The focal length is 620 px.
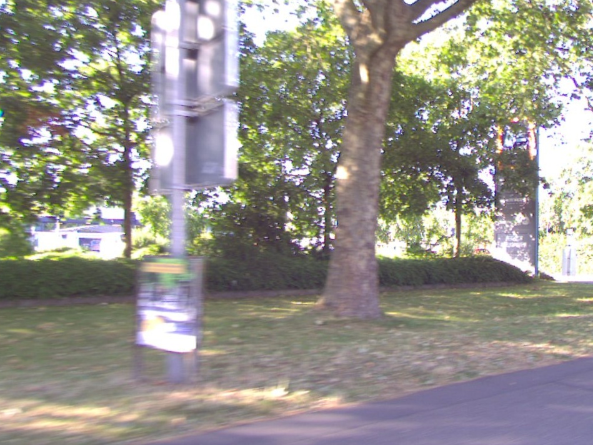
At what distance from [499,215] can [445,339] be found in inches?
706

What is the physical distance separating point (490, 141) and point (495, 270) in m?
6.26

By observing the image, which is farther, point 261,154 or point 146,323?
point 261,154

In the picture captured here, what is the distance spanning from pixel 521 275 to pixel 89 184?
18.1 metres

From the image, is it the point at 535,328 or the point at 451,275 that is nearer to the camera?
the point at 535,328

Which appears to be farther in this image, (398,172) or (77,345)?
(398,172)

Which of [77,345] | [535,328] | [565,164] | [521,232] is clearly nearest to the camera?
[77,345]

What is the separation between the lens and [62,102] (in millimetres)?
17650

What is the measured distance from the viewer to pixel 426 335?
916cm

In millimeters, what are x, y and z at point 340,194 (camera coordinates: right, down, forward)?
(800, -478, 10986)

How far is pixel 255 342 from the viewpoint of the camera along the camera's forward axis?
8.72 metres

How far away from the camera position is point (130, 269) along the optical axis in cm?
1621

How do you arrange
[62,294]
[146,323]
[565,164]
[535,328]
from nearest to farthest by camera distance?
1. [146,323]
2. [535,328]
3. [62,294]
4. [565,164]

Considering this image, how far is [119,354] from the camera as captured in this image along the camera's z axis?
8.03 meters

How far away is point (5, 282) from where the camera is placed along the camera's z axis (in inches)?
574

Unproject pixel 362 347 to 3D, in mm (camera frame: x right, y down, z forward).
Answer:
(872, 1576, 8003)

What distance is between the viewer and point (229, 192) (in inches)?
868

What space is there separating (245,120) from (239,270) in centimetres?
610

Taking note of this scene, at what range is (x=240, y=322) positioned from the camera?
35.3 feet

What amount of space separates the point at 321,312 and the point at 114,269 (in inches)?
280

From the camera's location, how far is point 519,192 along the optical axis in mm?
25037

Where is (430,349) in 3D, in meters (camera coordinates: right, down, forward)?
(1.80, 1.62, 8.08)

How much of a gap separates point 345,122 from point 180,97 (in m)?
5.07
